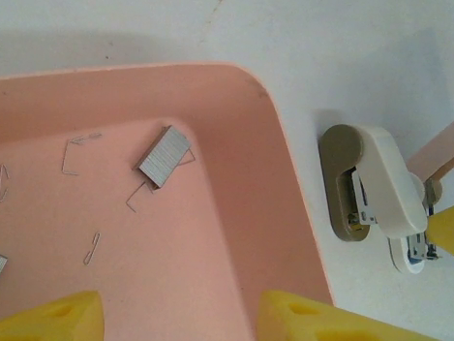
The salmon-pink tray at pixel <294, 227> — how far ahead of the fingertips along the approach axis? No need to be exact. Approx. 5 centimetres.
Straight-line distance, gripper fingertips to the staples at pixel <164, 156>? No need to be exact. Approx. 7 centimetres.
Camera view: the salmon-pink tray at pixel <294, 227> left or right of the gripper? Right.
